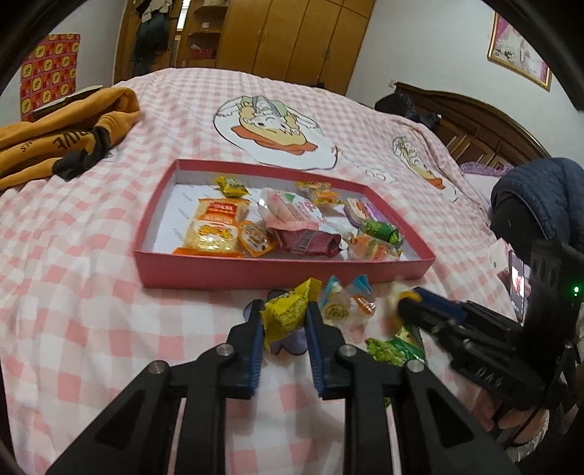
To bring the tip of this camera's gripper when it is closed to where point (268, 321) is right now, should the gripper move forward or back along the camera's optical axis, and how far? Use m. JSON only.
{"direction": "back", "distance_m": 0.022}

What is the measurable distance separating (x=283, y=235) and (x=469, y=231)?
545 millimetres

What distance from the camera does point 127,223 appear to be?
0.16 meters

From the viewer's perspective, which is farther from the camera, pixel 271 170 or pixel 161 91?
pixel 161 91

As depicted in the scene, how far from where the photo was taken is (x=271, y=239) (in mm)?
184

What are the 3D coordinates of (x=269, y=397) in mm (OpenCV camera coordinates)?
(-8, 86, 110)

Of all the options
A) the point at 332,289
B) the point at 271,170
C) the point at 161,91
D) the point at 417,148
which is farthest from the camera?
the point at 417,148

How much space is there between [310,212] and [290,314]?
12.4 centimetres

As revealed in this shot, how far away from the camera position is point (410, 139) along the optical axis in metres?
0.76

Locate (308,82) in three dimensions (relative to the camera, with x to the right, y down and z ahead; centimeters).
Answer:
(31.7, -200.3, 212.9)

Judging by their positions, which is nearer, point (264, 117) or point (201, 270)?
point (201, 270)

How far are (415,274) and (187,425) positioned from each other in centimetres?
24.1

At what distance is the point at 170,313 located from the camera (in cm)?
12.5

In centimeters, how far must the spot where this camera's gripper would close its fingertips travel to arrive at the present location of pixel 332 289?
3.9

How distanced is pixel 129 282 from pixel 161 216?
83 millimetres

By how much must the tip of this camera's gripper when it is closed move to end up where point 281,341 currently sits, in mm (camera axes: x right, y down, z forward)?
(0, 26, 8)

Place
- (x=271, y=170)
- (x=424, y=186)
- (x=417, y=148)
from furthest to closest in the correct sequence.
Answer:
(x=417, y=148), (x=424, y=186), (x=271, y=170)

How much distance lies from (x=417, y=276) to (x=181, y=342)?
235 millimetres

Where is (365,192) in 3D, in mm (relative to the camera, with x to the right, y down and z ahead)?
(130, -91, 327)

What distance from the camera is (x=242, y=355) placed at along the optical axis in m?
0.08

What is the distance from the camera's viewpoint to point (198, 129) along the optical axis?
0.34 metres

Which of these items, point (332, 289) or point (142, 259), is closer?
point (142, 259)

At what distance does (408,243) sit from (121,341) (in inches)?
11.87

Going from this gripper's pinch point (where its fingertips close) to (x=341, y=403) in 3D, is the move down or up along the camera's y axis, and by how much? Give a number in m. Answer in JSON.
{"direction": "down", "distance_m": 0.066}

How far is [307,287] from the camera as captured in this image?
0.402 feet

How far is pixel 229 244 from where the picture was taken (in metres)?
0.16

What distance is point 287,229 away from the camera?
0.540ft
